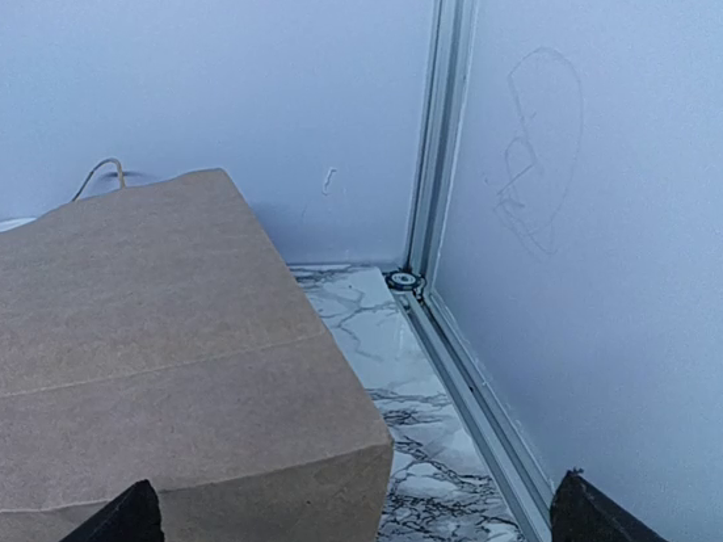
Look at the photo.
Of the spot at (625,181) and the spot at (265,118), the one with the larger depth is the spot at (265,118).
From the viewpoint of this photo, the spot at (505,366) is 36.2 centimetres away.
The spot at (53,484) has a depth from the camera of 8.9 centimetres.
